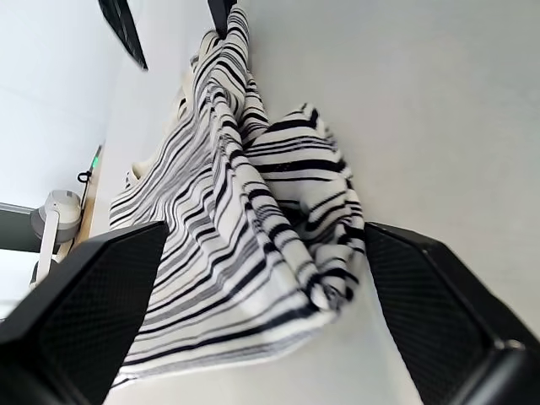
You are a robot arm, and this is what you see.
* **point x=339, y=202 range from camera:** 10.6 cm.
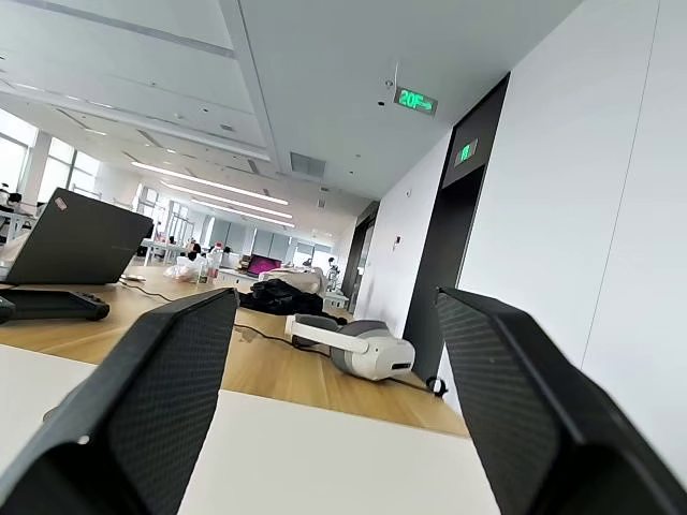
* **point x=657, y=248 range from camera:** 89.5 cm.
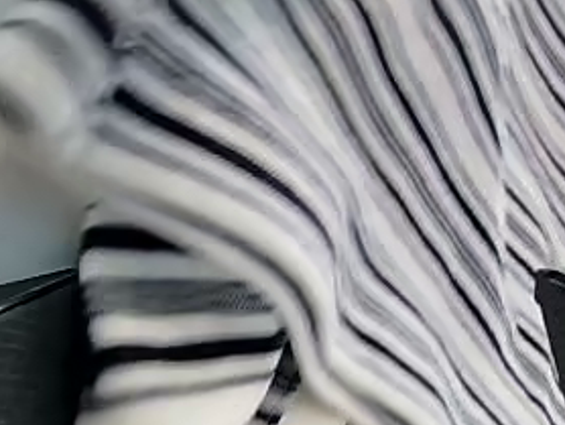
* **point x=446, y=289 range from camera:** 14.9 cm.
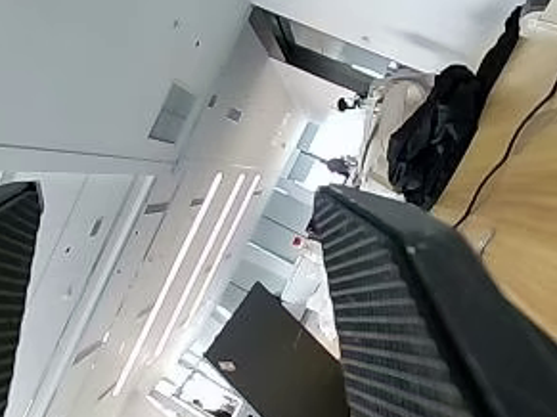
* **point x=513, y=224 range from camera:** 63.3 cm.
